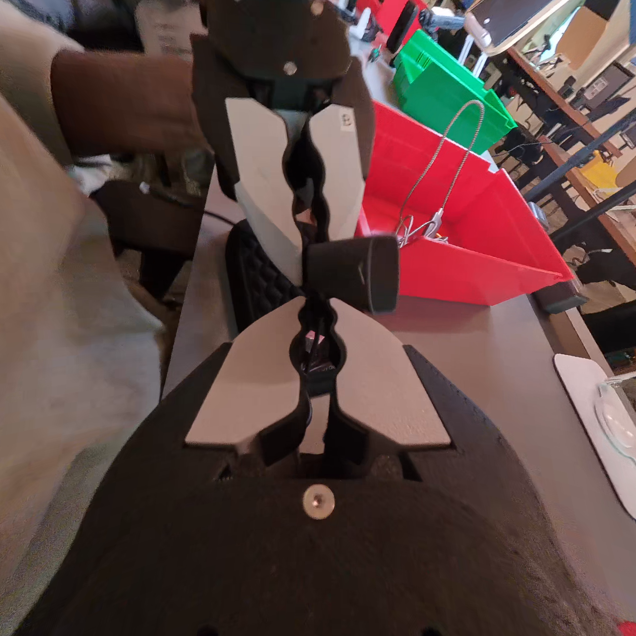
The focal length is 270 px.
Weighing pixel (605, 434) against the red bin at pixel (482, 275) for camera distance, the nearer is the red bin at pixel (482, 275).
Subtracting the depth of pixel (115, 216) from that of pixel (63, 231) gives -146 millimetres.
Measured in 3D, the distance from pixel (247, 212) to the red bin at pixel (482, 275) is 279 millimetres.
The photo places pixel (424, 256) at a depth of 247 millimetres.
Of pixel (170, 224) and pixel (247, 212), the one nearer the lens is pixel (247, 212).
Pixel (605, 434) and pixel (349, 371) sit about 544 millimetres from each other.
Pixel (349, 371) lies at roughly 84 millimetres from the camera.
